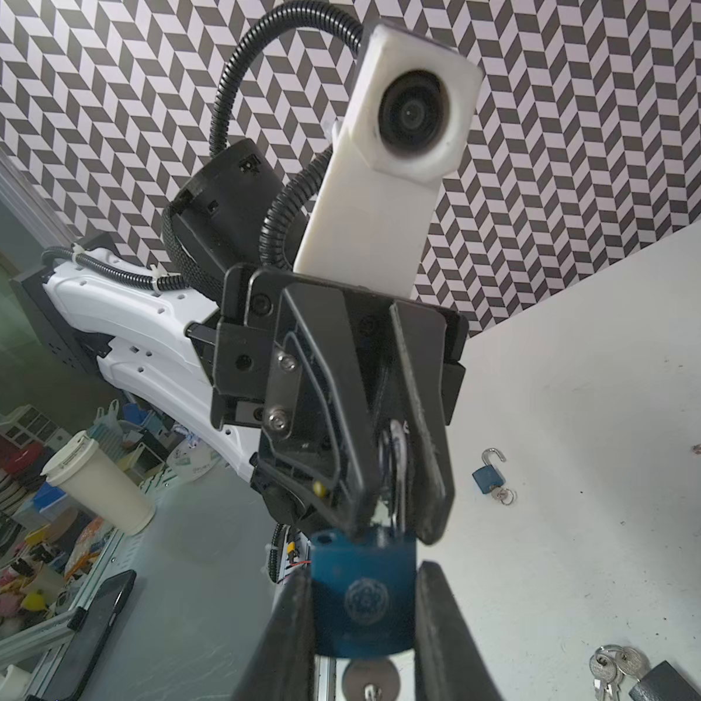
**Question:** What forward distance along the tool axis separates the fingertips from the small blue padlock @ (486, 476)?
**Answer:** 10.2 inches

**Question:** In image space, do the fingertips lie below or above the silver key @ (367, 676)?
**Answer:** Above

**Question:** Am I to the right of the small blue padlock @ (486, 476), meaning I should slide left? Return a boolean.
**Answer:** False

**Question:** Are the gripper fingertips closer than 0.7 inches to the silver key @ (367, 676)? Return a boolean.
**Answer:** False

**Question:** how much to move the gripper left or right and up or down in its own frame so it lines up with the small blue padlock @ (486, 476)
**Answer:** 5.6 inches right; 7.5 inches down

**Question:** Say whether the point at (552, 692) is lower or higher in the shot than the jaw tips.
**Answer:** Lower

